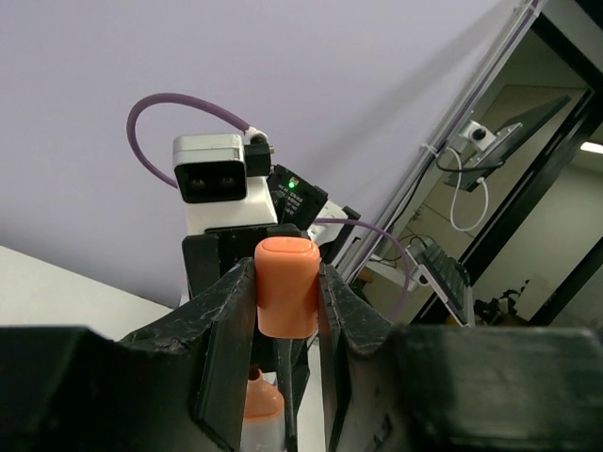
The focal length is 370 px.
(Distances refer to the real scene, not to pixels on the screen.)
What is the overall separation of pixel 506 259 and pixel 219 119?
12.281 ft

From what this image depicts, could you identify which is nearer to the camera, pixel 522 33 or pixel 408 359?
pixel 408 359

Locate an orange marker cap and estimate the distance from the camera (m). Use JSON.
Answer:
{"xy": [286, 287], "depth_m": 0.133}

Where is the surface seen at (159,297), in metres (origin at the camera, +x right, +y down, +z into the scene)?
(-0.306, 0.146, 0.795)

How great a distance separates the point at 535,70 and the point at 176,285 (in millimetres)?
3629

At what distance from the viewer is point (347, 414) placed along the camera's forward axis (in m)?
0.066

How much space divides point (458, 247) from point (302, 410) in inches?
123.64

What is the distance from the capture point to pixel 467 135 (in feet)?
2.390

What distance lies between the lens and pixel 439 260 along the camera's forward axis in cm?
79.0

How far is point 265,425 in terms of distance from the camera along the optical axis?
0.163 metres

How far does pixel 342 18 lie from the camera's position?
0.638 metres

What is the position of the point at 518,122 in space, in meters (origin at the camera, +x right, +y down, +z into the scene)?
(0.412, -0.202, 0.695)

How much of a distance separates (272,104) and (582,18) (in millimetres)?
3178

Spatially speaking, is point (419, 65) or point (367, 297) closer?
point (419, 65)

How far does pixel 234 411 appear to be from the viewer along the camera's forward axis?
0.342 feet

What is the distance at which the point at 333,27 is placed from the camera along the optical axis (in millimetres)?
642

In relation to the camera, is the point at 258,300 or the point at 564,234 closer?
the point at 258,300

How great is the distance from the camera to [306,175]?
2.417ft
